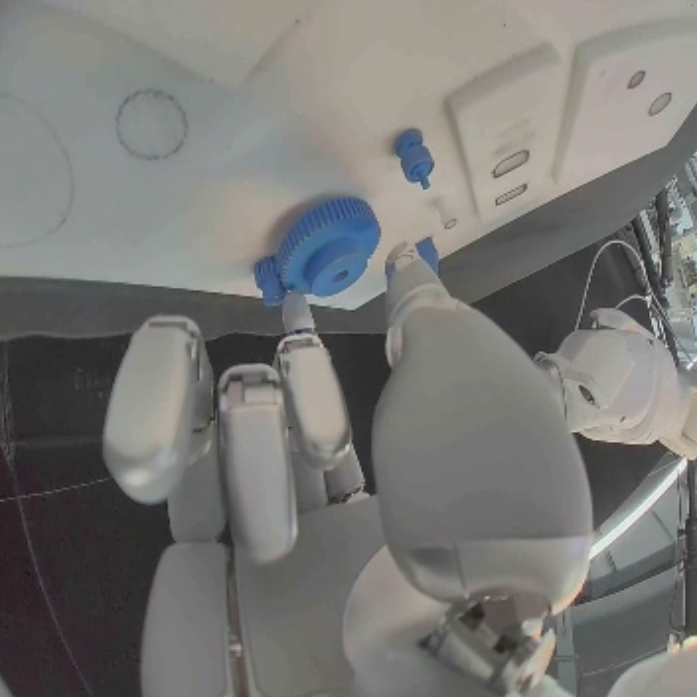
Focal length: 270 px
Prompt: How far does the camera sit from the gear @ x=322, y=241? Tell me briefly.
Response: Roughly 5.2 inches.

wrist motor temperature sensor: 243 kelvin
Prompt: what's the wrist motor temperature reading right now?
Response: the wrist motor temperature reads 243 kelvin.

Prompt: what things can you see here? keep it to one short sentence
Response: a robot hand, some blue plastic parts including a gear, a pale work surface with raised panels, and some cables.

Prompt: Judge whether the small blue peg @ x=415, y=158 lies more than 2 inches away from the camera. Answer yes or no.
Response: yes

Prompt: How far back from the lens is point x=249, y=318? Answer in a sentence.
Response: It's roughly 9.6 inches from the lens.

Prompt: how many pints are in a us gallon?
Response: 8 pints

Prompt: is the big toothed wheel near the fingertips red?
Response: no, it's blue

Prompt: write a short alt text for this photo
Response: robot hand reaching toward parts on a table

